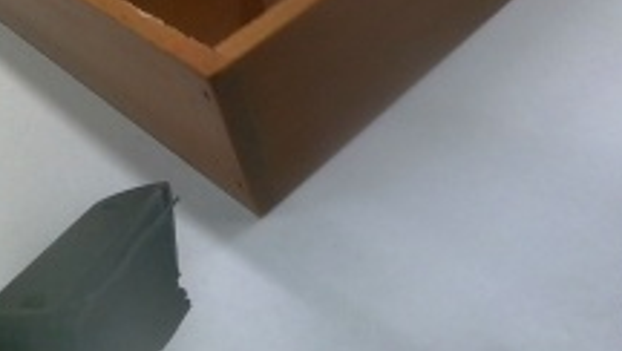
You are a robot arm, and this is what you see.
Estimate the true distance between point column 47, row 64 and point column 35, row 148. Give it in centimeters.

About 4.2 centimeters

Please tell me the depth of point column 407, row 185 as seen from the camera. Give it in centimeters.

About 16.7 centimeters

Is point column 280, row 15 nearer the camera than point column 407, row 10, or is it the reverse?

Point column 280, row 15

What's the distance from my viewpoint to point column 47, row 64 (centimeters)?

About 22.8 centimeters

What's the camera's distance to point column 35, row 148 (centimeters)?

About 20.1 centimeters

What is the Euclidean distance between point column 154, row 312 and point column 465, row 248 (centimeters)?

About 8.9 centimeters

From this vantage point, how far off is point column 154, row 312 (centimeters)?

About 8.5 centimeters

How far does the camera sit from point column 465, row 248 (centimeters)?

About 15.2 centimeters

